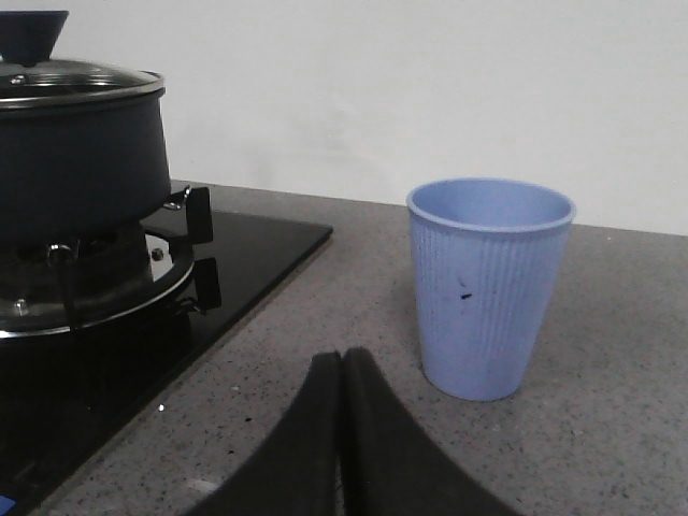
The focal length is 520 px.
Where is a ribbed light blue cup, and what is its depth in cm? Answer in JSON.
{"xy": [488, 237], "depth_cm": 23.0}
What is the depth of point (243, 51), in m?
0.584
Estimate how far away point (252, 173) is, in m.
0.643
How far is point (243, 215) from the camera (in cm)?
54.1
